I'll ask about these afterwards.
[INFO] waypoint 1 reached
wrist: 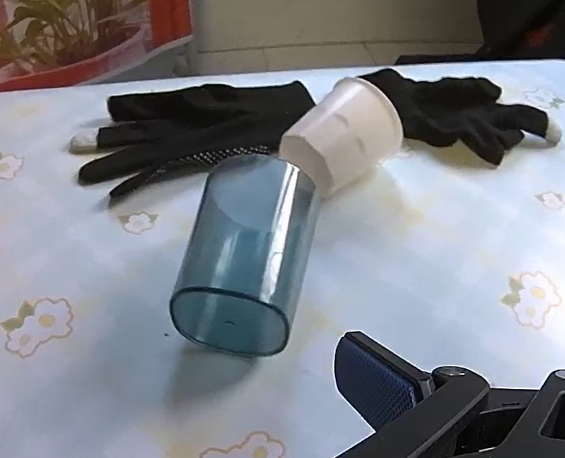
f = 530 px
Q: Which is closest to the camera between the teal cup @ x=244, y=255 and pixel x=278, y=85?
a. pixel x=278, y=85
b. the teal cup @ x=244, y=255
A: b
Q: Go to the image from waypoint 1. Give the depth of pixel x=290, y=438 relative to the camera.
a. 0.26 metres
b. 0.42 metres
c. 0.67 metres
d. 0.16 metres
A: a
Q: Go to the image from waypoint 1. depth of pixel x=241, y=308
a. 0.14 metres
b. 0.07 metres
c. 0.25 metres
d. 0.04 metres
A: c
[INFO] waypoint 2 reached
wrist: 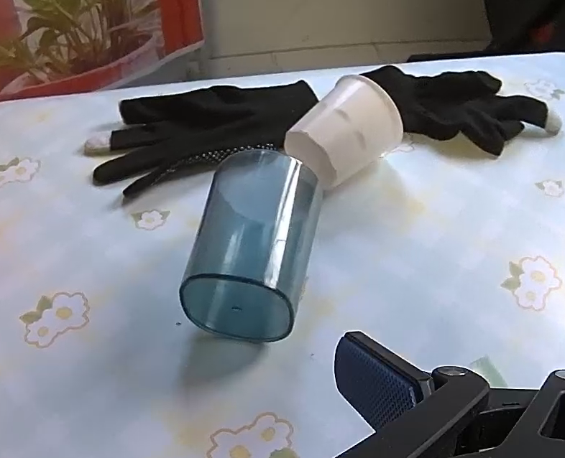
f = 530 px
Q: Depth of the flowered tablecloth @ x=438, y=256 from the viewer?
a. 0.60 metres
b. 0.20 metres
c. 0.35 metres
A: c
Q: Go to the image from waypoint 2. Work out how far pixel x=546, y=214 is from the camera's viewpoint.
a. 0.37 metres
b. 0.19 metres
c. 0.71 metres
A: a
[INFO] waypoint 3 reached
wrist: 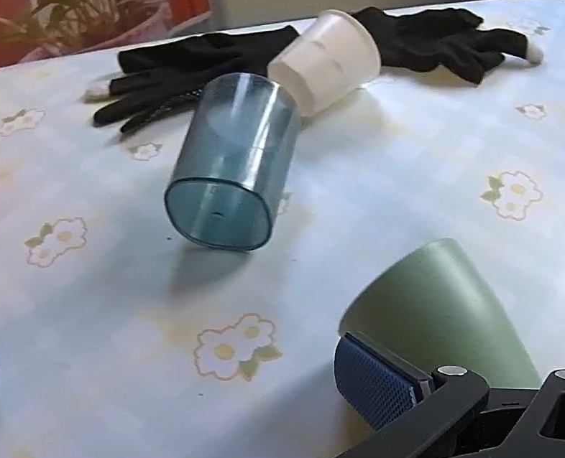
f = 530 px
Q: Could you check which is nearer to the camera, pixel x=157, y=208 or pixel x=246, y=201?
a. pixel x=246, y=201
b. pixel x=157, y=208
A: a
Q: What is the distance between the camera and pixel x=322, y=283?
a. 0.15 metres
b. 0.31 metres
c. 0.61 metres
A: b
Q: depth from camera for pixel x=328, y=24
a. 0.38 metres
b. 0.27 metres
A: a
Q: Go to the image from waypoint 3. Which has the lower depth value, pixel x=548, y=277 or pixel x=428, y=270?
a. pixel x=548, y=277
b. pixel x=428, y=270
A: b
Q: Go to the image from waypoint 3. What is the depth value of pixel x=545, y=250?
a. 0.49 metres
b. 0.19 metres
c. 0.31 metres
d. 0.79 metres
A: c
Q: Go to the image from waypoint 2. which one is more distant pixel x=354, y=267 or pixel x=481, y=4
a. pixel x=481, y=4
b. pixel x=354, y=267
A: a
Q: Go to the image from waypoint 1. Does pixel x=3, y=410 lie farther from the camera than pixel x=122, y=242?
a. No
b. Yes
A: a
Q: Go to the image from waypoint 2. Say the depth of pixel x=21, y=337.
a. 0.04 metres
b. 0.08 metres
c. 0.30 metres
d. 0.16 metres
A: c
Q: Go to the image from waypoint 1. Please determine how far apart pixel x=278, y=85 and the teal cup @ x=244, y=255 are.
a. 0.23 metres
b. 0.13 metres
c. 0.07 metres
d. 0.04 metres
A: a
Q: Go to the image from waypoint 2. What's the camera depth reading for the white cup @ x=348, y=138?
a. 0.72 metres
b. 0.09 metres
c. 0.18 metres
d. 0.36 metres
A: d
